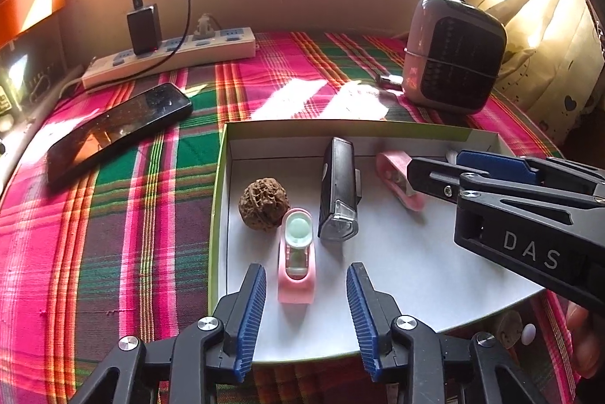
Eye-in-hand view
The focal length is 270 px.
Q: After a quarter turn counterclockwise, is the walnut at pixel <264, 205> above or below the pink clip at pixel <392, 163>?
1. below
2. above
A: 1. below
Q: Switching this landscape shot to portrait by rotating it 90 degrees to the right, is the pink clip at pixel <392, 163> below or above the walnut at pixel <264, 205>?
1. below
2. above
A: 1. below
